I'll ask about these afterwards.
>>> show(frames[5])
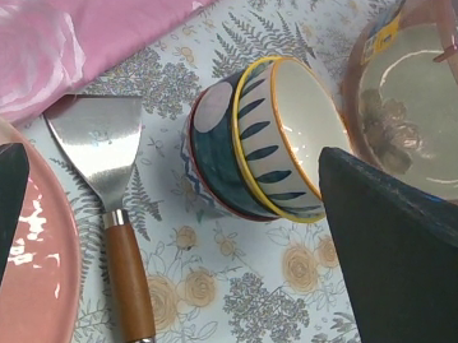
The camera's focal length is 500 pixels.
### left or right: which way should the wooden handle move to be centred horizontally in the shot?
Right.

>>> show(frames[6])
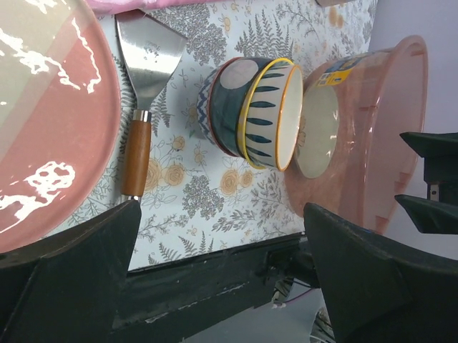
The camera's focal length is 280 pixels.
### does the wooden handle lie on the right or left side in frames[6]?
Left.

